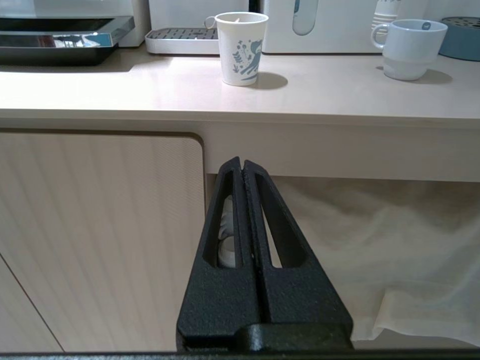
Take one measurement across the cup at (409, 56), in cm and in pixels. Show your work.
Real span ~ 9.4 cm
Edge pixels: (409, 19), (409, 80)
Apparent span = 80 - 19 = 61 px
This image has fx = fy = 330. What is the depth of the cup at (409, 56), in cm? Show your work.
Distance from the camera = focal length * real span / apparent span = 330 * 9.4 / 61 = 50.9 cm
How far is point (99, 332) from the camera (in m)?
0.80
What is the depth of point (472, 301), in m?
0.69
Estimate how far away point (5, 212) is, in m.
0.55
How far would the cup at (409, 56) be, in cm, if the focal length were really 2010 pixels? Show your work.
Distance from the camera = focal length * real span / apparent span = 2010 * 9.4 / 61 = 309.7 cm
